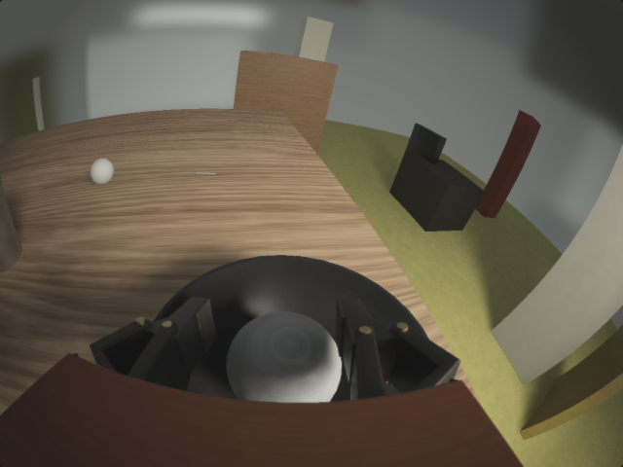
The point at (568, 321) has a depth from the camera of 625 mm.
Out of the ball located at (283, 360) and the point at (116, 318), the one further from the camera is the point at (116, 318).
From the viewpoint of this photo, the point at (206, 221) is 271 mm away.
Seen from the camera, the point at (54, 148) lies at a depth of 364 mm.
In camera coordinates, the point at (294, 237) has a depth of 280 mm.
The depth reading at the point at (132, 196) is 279 mm.
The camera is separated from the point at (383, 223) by 1757 mm.
